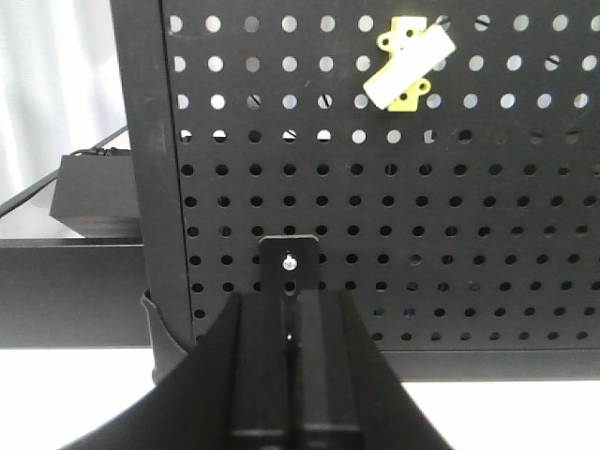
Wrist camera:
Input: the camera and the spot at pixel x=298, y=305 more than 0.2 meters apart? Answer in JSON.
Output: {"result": false}
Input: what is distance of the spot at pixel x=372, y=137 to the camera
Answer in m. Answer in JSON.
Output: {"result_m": 0.208}
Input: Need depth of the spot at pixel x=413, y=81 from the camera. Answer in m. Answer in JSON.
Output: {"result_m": 0.181}
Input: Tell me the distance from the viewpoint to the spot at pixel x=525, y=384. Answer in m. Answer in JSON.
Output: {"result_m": 0.259}
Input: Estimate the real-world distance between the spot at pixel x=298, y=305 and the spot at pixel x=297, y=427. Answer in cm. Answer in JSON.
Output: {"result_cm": 3.4}
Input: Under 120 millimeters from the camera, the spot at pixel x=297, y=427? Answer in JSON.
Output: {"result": true}
